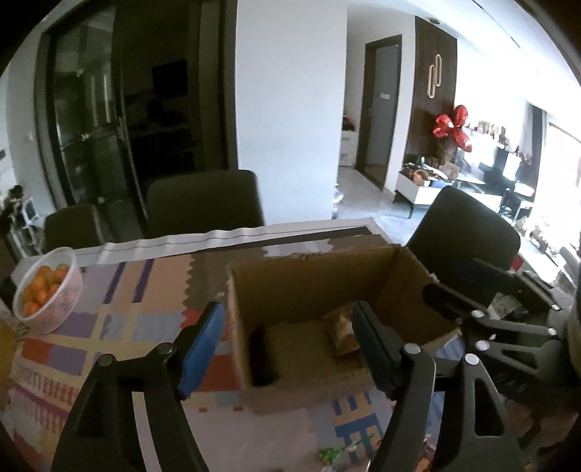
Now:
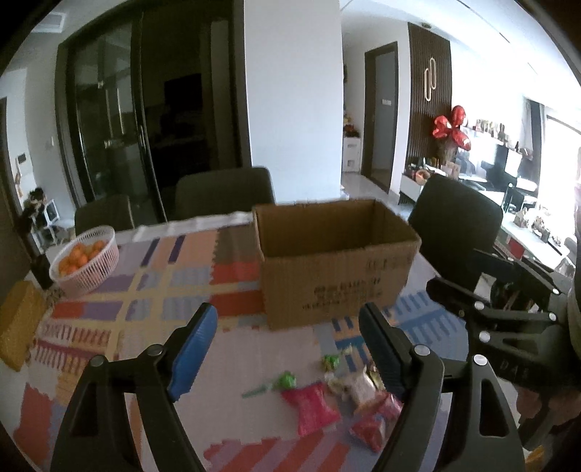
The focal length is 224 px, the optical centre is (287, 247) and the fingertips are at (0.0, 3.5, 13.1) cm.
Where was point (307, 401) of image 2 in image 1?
out of view
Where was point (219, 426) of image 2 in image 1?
out of view
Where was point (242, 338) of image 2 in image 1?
[222, 424]
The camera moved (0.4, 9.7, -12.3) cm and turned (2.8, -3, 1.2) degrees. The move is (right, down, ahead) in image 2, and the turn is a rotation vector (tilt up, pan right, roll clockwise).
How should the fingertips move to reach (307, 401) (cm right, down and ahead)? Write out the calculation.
In image 1: out of view, so can't triangulate
Estimated depth ≈ 22.2 cm
Right of the camera ≈ 2.3 cm
Down from the camera ≈ 18.6 cm
Offset = (right, down, depth) − fingertips = (2.3, 18.6, 22.2) − (0.0, 3.5, 13.1) = (2.3, 15.1, 9.1) cm
Between the fingers? no
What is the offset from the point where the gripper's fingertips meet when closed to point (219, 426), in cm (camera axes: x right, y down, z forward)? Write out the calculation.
In image 1: out of view, so can't triangulate
Estimated depth ≈ 21.2 cm
Right of the camera ≈ -8.9 cm
Down from the camera ≈ 23.5 cm
Offset = (right, down, depth) − fingertips = (-8.9, 23.5, 21.2) − (0.0, 3.5, 13.1) = (-8.9, 20.0, 8.1) cm
Between the fingers? no
